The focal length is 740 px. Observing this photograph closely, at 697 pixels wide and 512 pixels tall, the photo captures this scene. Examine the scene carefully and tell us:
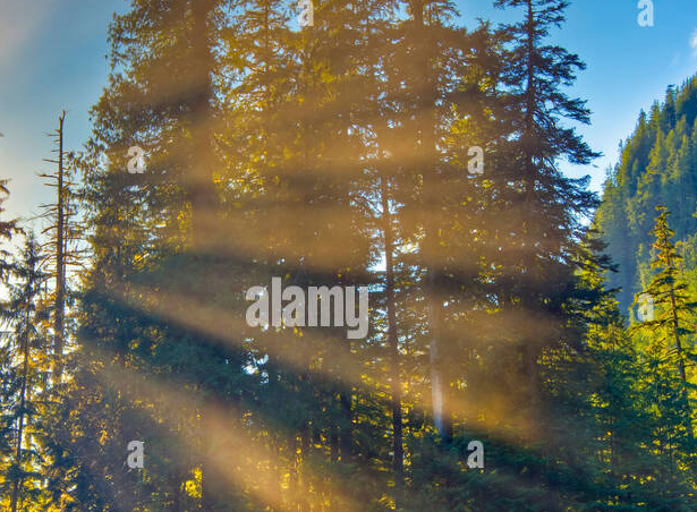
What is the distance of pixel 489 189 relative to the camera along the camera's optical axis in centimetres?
2553

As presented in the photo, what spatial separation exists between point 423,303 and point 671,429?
10065 millimetres

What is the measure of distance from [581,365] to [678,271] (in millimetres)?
19320

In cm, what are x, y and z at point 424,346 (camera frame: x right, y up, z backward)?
(246, -300, -2433)

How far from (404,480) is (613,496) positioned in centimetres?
708

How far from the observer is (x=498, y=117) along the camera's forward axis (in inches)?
1041

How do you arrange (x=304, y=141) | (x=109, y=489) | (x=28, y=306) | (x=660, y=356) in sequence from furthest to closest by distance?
(x=660, y=356)
(x=28, y=306)
(x=304, y=141)
(x=109, y=489)

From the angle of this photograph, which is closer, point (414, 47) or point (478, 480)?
point (478, 480)

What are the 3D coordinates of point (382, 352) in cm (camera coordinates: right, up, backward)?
(103, -307, -2308)

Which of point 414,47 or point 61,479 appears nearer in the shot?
point 61,479

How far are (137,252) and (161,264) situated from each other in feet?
6.62

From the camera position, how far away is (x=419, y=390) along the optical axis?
2456 cm

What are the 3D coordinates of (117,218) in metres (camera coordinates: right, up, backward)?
(-7.57, 1.20, -24.12)

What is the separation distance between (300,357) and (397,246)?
205 inches

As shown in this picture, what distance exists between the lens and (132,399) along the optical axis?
20.6 meters

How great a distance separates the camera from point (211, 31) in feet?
82.0

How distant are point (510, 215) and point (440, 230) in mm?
2548

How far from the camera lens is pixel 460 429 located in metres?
22.6

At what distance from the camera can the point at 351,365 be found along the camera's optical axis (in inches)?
875

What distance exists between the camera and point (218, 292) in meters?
21.3

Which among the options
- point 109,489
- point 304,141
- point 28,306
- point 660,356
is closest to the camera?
point 109,489

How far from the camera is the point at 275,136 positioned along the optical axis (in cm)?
2438

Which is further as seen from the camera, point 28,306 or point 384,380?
point 28,306
